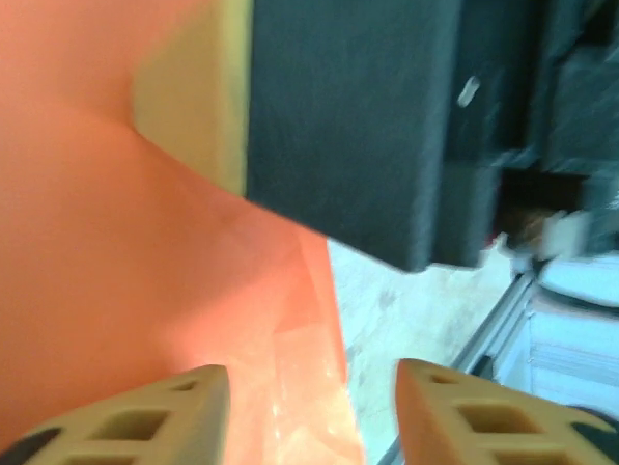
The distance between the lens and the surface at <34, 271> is 3 in.
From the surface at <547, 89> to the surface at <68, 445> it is 4 in.
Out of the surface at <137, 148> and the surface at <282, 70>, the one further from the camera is the surface at <137, 148>.
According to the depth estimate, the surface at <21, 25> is 3 in from the camera.
